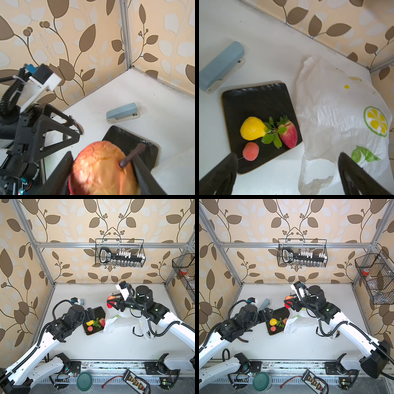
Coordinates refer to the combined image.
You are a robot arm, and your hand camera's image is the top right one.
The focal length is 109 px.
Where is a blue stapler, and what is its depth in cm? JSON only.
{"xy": [220, 66], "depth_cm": 27.1}
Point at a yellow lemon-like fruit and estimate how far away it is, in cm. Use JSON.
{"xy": [252, 128], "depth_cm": 25.8}
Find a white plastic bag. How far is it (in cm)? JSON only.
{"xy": [335, 109], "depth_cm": 30.6}
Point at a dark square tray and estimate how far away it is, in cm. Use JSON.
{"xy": [255, 101], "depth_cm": 32.7}
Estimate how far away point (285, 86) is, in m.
0.381
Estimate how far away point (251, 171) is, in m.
0.285
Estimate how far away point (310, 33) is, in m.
0.575
